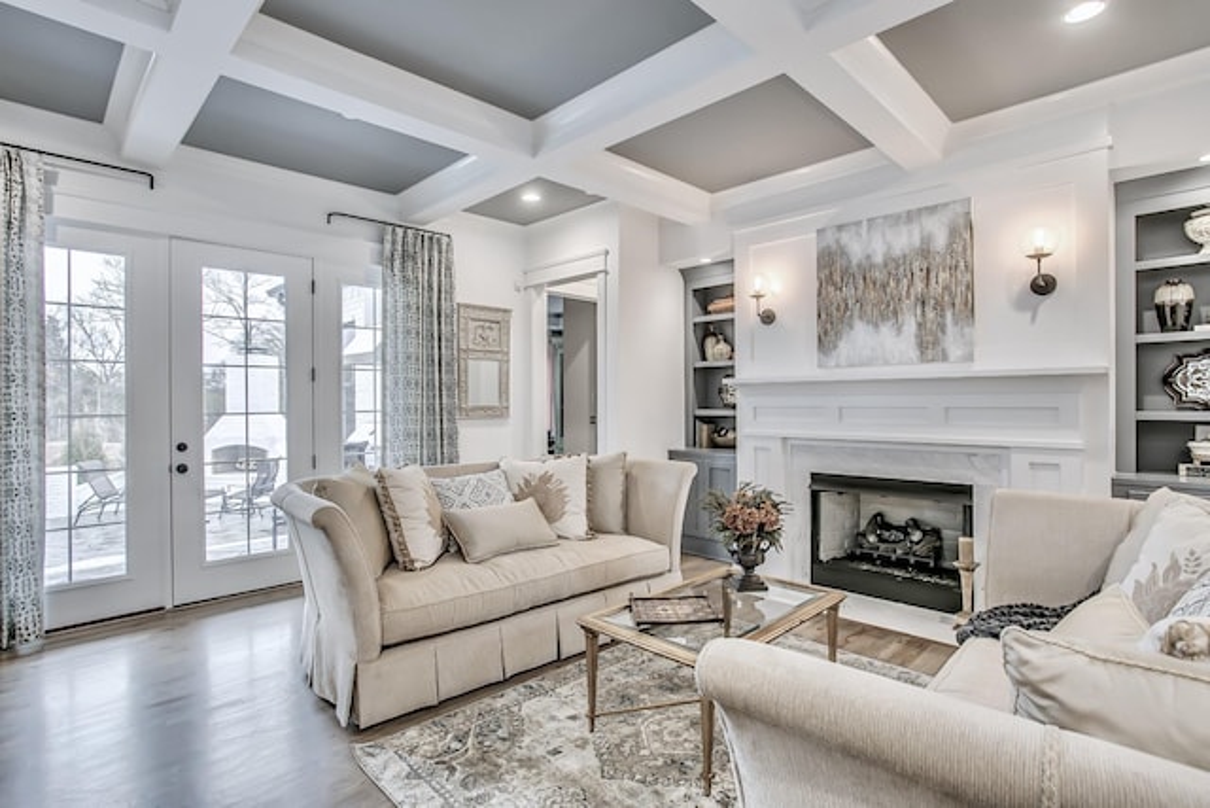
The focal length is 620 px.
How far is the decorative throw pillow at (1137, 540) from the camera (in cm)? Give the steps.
Opposite edges: (1167, 488), (1101, 588)
Real size ≈ 37.5 cm
Size in pixels = √((1167 − 1101)² + (588 − 488)²) = 120 px
Depth = focal length × real size / size in pixels = 620 × 37.5 / 120 = 193.8 cm
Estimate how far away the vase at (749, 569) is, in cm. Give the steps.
Opposite edges: (749, 547), (749, 592)
Real size ≈ 18.6 cm
Size in pixels = 592 − 547 = 45 px
Depth = focal length × real size / size in pixels = 620 × 18.6 / 45 = 256.3 cm
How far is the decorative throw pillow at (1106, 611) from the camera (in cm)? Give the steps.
Opposite edges: (1052, 629), (1148, 628)
Real size ≈ 22.2 cm
Size in pixels = √((1148 − 1052)² + (629 − 628)²) = 96 px
Depth = focal length × real size / size in pixels = 620 × 22.2 / 96 = 143.4 cm
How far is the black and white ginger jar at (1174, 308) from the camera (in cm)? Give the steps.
Opposite edges: (1174, 277), (1174, 331)
Real size ≈ 26.7 cm
Size in pixels = 331 − 277 = 54 px
Depth = focal length × real size / size in pixels = 620 × 26.7 / 54 = 306.6 cm
